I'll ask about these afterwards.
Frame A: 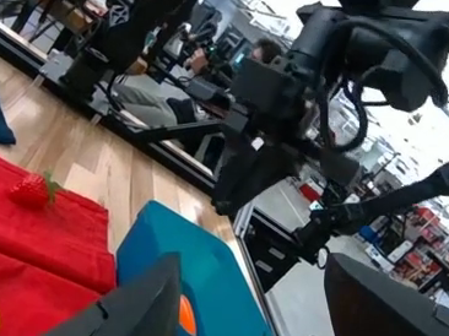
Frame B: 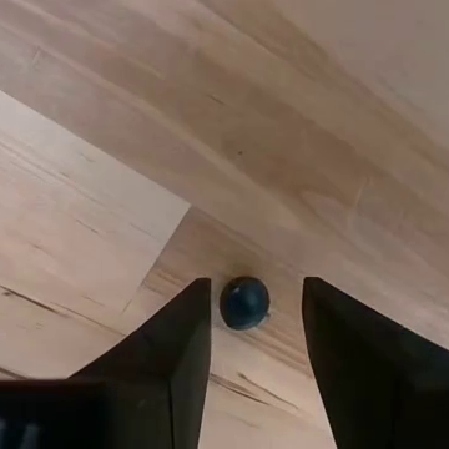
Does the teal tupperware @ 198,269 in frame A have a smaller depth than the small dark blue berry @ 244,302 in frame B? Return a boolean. false
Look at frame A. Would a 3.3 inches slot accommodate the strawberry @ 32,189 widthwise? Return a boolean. true
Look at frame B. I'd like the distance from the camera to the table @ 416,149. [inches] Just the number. 4.2
